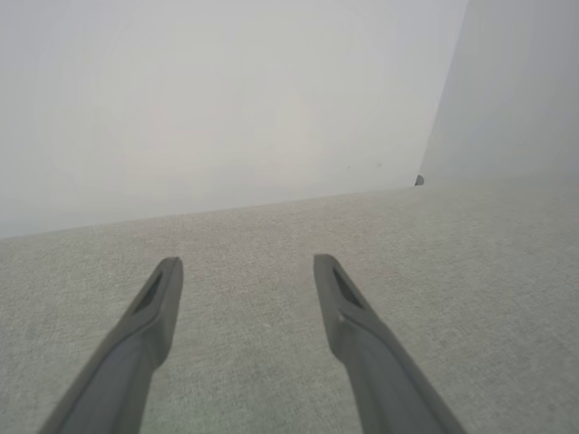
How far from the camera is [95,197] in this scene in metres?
0.467

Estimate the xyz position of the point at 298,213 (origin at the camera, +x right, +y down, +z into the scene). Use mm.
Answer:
(9, -3, 327)

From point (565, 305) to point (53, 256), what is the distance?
0.383m

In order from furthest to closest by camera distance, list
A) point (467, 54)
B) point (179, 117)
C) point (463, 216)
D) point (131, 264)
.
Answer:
point (467, 54) > point (179, 117) > point (463, 216) > point (131, 264)

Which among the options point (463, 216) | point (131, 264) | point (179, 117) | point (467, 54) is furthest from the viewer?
point (467, 54)

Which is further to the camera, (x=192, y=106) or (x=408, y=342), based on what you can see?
(x=192, y=106)

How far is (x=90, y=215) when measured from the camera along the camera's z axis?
475 millimetres

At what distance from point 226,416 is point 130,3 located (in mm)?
453

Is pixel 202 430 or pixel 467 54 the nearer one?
pixel 202 430

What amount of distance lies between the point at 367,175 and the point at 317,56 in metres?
0.256

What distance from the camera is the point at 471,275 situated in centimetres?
25.4

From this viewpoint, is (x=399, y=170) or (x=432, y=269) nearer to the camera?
(x=432, y=269)

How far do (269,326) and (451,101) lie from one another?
23.53 inches

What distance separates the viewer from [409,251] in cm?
27.6

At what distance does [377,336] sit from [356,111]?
0.560 metres

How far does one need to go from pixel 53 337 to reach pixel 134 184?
341 millimetres

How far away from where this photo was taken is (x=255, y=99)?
50.0 cm

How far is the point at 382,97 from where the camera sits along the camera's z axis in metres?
0.591

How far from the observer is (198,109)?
0.472 metres

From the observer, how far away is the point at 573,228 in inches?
13.53

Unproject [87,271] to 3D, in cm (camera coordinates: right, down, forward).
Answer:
(-15.4, 4.2, 23.6)

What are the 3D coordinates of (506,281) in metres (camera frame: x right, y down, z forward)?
(0.156, 0.047, 0.253)

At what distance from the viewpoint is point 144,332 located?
0.235ft
